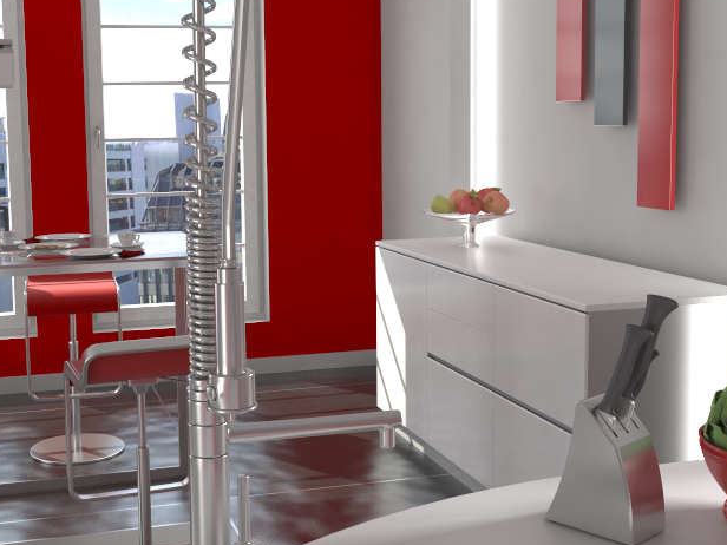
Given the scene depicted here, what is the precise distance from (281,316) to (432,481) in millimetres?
1996

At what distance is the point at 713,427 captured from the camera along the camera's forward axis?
4.96 feet

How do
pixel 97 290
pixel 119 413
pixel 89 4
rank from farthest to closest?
pixel 89 4
pixel 119 413
pixel 97 290

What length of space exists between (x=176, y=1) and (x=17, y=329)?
2.02 meters

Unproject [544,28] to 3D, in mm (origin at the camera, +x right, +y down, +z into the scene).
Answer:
(796, -1077, 4664)

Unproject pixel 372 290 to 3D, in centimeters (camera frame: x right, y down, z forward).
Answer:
(5, 11, 617)

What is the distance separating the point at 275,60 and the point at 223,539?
16.3 feet

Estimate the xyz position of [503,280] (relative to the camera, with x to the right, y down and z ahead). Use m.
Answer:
(0.48, 0.02, 3.68)

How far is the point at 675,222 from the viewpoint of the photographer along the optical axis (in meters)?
3.88

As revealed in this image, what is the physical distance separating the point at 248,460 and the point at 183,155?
205 centimetres

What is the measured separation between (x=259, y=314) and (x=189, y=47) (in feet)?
16.9

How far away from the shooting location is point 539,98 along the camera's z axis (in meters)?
4.74

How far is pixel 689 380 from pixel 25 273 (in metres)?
2.12

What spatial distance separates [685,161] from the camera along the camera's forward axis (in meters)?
3.81

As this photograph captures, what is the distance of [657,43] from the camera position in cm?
381

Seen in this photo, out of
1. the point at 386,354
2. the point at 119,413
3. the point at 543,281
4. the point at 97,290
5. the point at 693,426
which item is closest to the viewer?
the point at 693,426

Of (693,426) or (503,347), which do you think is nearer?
(693,426)

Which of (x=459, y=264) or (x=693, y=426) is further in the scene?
(x=459, y=264)

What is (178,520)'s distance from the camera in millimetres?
3804

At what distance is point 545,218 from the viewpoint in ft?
15.6

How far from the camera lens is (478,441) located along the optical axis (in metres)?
3.95

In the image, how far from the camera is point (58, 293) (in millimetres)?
4343
